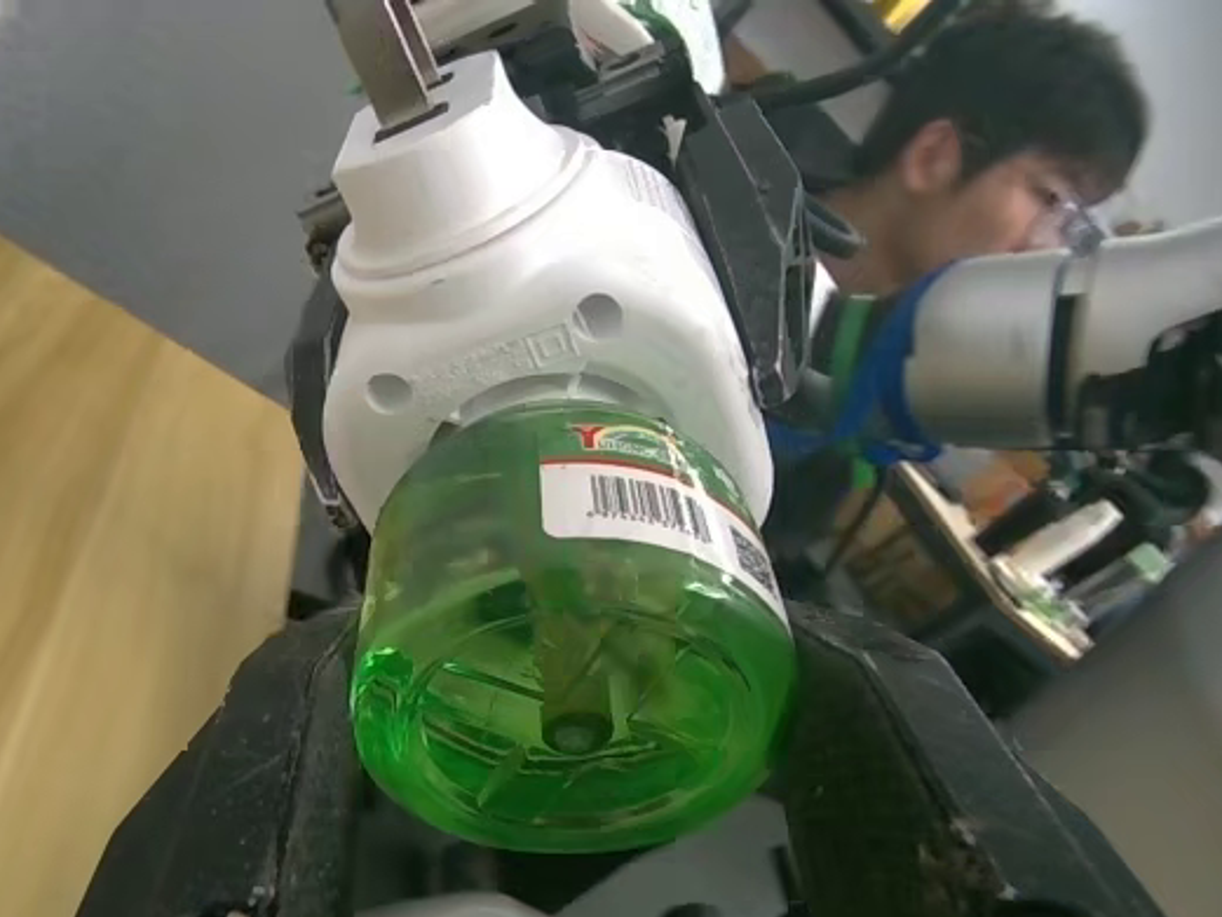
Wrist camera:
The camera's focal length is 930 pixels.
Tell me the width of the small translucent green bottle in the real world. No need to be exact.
39 millimetres

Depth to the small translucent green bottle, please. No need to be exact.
82 millimetres

